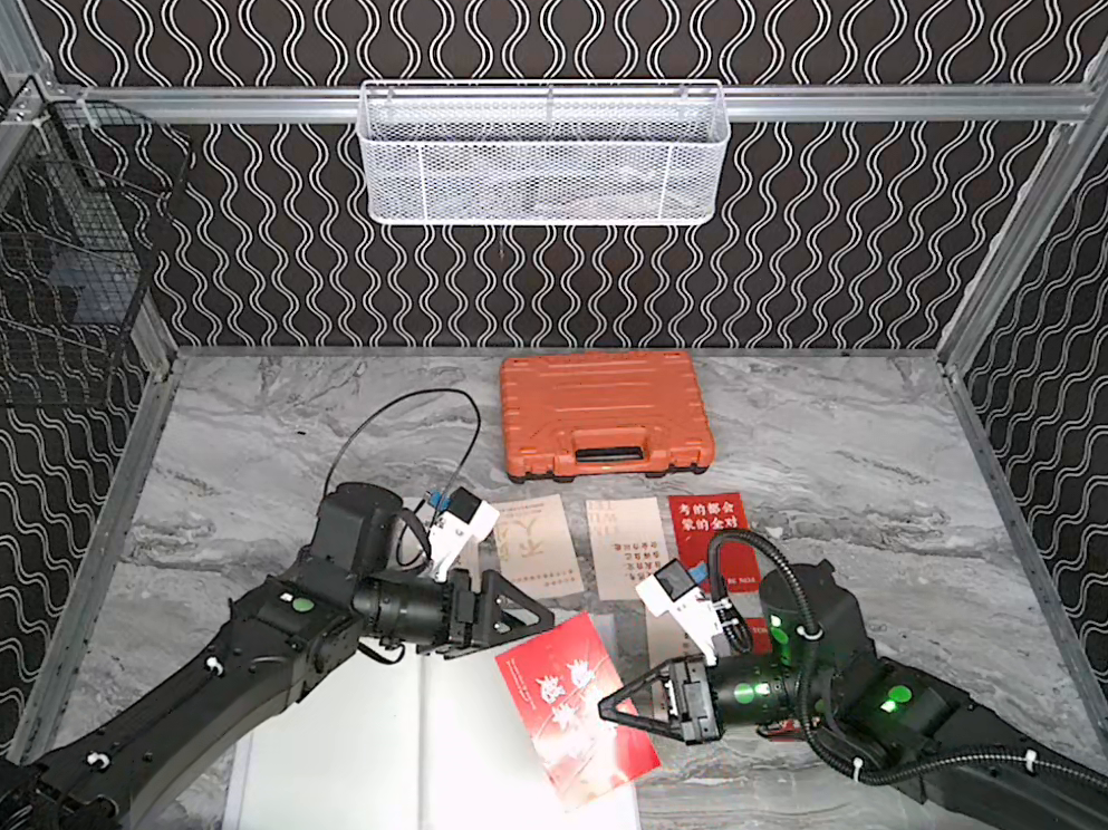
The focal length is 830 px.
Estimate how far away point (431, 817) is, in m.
0.825
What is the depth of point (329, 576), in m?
0.658
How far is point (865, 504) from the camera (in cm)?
106.7
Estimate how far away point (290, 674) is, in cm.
57.9
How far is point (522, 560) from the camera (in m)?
1.015
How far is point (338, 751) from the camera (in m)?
0.946
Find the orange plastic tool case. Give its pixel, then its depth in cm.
(583, 417), 110.4 cm
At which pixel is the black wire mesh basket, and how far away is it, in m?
(38, 295), 0.958 m
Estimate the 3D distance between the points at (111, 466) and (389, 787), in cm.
60.0
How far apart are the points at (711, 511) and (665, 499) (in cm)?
5.9
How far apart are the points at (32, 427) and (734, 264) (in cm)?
91.6
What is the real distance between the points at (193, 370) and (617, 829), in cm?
84.5
